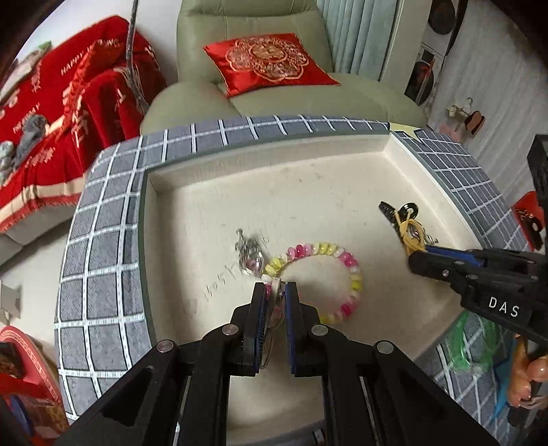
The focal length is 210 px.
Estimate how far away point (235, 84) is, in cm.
56.0
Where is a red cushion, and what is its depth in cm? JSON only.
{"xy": [253, 62], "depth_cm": 54.3}
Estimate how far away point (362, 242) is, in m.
0.166
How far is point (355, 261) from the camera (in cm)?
15.1
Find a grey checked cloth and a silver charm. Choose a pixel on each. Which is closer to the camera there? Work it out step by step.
Grey checked cloth: at (120, 339), depth: about 11.0 cm
Silver charm: at (248, 248), depth: about 15.0 cm
Comparison: 11.0 < 15.0
Closer: grey checked cloth
